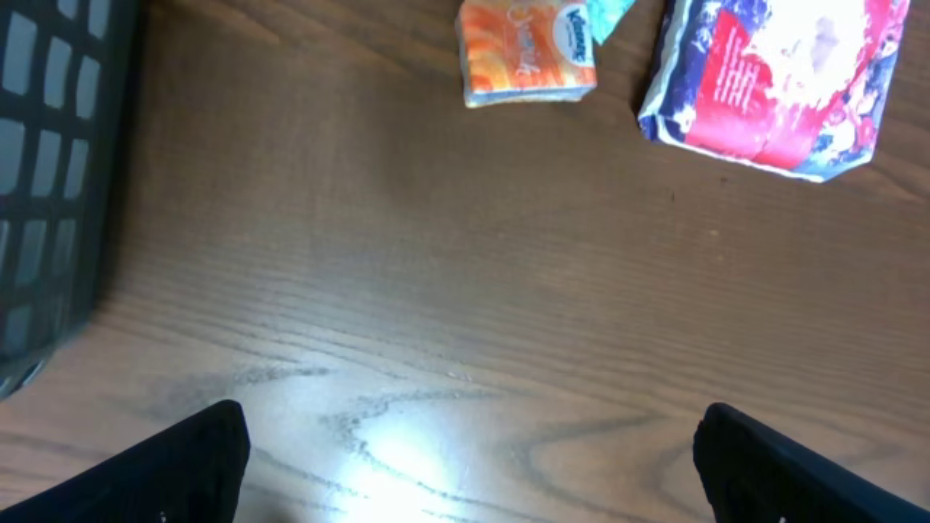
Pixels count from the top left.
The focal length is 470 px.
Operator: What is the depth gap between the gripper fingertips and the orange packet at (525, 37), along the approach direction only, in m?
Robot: roughly 0.206 meters
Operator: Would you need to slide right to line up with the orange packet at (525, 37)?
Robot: yes
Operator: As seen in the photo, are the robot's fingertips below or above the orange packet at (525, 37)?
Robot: below
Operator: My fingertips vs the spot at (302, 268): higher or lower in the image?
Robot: lower
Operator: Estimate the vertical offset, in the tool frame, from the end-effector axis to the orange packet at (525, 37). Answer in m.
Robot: 0.070 meters up
